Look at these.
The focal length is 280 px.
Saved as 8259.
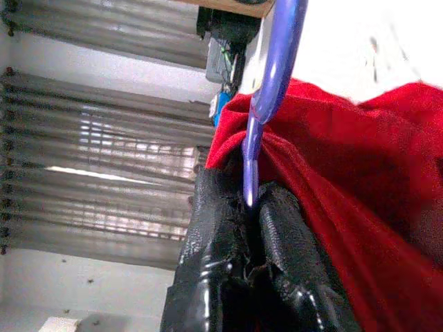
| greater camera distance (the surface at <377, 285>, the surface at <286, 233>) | the surface at <377, 285> |
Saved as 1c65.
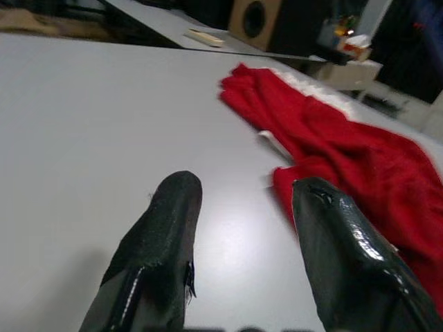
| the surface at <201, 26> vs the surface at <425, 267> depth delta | 72.2 cm |
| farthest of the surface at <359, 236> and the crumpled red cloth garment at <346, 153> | the crumpled red cloth garment at <346, 153> |
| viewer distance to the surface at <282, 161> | 33.8 cm |
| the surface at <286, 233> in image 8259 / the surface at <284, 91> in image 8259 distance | 3.4 cm |
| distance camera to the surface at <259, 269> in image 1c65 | 20.0 cm |
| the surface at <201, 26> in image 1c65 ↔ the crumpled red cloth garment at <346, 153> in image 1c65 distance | 79.7 cm |
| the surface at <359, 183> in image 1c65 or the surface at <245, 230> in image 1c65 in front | the surface at <245, 230> in image 1c65 |
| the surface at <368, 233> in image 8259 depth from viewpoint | 9.2 cm |
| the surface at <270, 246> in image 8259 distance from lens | 6.3 cm |
